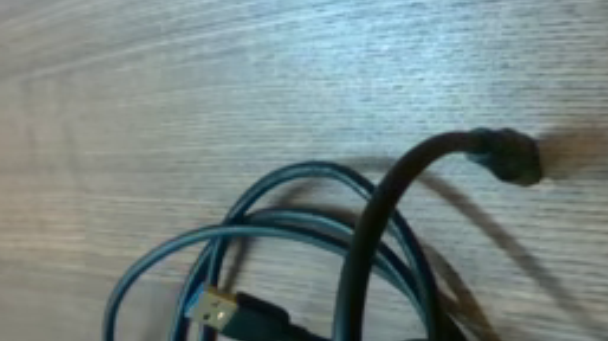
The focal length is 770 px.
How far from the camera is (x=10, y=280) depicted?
0.467 meters

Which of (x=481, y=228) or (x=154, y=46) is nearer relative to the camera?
(x=481, y=228)

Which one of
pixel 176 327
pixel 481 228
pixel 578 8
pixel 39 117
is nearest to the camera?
pixel 578 8

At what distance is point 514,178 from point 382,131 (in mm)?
56

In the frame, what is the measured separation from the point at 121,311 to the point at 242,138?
0.130m

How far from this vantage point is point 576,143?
0.225 m

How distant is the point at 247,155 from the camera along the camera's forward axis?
32.1 centimetres

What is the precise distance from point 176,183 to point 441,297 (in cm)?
14.2

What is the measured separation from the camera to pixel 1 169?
45.6 cm

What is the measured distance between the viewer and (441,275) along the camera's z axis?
26.4cm

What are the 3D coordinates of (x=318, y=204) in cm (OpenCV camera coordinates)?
(0.6, 1.3, 29.8)

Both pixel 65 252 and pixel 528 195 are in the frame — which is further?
pixel 65 252

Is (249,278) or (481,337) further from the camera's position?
(249,278)

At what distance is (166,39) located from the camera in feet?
1.127

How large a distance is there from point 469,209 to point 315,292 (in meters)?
0.080

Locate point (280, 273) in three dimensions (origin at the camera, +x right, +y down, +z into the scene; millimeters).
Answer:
(-9, 42, 317)

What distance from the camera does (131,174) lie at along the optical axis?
0.374m

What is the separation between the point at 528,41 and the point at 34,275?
324mm

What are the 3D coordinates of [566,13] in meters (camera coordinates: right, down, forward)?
(0.078, -0.047, 0.222)

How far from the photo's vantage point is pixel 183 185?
350 mm

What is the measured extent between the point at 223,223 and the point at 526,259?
135mm

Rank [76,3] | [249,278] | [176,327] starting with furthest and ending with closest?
[76,3], [176,327], [249,278]

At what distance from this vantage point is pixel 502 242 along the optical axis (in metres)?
0.246
